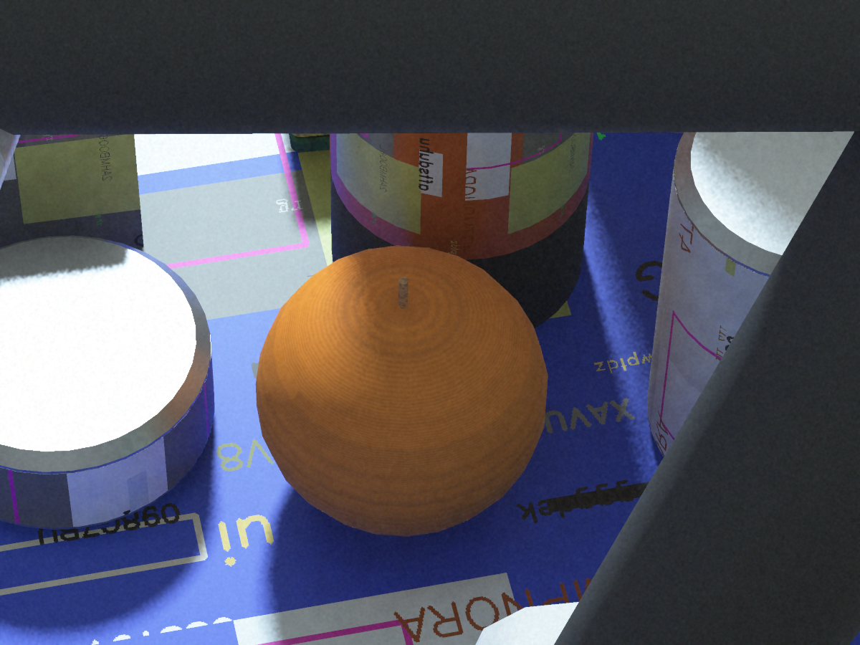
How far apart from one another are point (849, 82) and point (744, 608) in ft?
0.407

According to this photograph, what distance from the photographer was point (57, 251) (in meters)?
0.890

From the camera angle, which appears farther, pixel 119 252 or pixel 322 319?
pixel 119 252

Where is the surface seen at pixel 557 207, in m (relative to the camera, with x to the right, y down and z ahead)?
(0.036, -0.033, 0.884)

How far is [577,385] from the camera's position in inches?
35.71

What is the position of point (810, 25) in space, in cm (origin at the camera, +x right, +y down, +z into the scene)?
(5.7, -4.4, 46.3)

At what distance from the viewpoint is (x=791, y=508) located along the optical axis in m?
0.529

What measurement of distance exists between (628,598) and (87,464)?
299 mm

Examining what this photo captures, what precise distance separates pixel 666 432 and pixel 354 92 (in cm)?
36.0

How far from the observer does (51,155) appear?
2.948 ft

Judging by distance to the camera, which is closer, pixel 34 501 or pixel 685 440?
pixel 685 440

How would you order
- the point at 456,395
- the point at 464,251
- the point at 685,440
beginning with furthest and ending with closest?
the point at 464,251 → the point at 456,395 → the point at 685,440

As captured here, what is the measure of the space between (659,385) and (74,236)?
174 mm

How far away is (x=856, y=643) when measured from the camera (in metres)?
0.852

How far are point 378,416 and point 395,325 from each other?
0.083ft

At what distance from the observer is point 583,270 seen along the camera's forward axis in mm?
935

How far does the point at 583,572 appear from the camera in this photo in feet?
2.839

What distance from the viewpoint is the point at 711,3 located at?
0.473 metres

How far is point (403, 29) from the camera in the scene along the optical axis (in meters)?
0.515

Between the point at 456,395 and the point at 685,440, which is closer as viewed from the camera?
the point at 685,440

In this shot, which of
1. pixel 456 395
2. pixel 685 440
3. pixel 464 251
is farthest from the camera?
pixel 464 251

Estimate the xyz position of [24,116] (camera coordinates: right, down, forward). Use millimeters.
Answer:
(-77, -39, 595)
